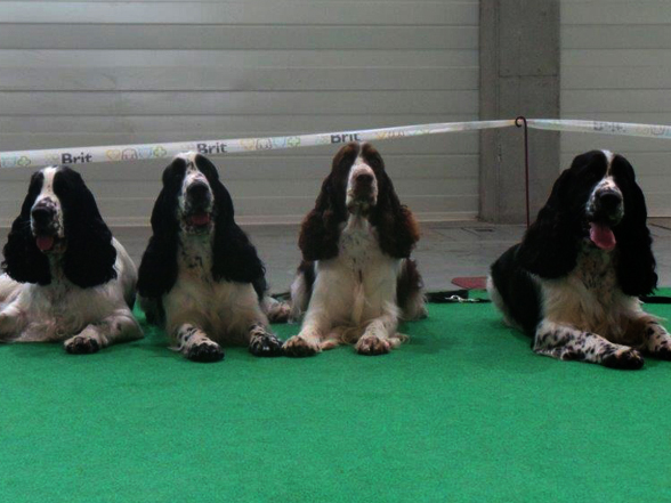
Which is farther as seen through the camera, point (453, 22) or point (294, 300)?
point (453, 22)

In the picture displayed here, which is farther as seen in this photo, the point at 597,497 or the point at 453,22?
the point at 453,22

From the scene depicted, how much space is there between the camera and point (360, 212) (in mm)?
5112

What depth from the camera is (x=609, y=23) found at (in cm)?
1194

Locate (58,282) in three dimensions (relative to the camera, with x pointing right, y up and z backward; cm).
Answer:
(-146, -16, -518)

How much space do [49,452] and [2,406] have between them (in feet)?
2.38

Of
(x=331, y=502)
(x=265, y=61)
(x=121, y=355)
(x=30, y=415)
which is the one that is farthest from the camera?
(x=265, y=61)

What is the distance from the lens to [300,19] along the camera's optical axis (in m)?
11.8

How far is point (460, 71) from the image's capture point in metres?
12.0

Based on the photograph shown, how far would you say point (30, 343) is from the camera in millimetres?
5139

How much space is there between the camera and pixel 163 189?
197 inches

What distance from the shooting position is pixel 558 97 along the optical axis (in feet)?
38.2

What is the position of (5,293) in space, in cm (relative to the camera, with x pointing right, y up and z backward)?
(-195, -25, -580)

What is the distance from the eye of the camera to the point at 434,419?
3.59m

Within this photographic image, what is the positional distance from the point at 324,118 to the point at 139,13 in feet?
8.22

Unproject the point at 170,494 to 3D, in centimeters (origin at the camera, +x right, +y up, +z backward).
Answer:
(-47, -70, -281)

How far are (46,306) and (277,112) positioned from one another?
23.1 feet

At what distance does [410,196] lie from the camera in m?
12.2

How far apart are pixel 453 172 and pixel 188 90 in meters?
3.39

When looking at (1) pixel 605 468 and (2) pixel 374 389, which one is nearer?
(1) pixel 605 468

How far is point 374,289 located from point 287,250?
419 centimetres

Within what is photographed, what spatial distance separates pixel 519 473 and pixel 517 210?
8.88 metres

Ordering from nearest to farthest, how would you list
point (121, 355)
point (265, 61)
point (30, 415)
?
point (30, 415) < point (121, 355) < point (265, 61)
